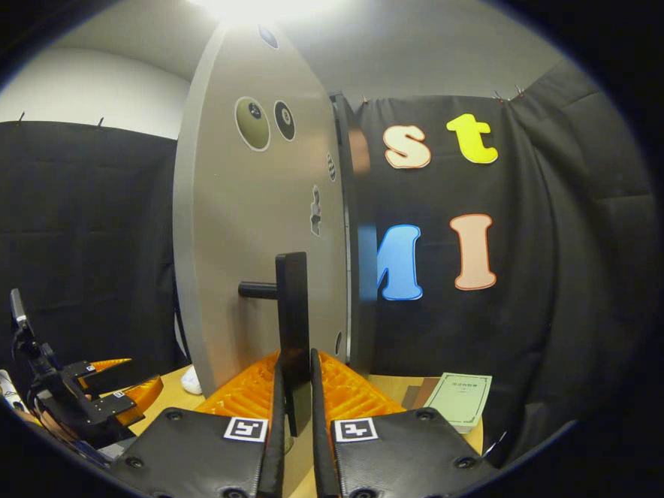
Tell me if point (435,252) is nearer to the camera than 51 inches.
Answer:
Yes
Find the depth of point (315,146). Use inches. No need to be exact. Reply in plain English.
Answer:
I'd say 11 inches.
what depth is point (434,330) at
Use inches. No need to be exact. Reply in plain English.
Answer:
Close to 33 inches.
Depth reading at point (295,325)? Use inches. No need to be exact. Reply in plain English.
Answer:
5 inches.
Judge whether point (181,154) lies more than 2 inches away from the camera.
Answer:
Yes
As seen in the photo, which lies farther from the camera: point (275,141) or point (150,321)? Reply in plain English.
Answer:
I'd go with point (150,321).
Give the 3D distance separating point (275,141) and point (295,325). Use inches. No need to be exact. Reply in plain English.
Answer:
Straight line: 6 inches.
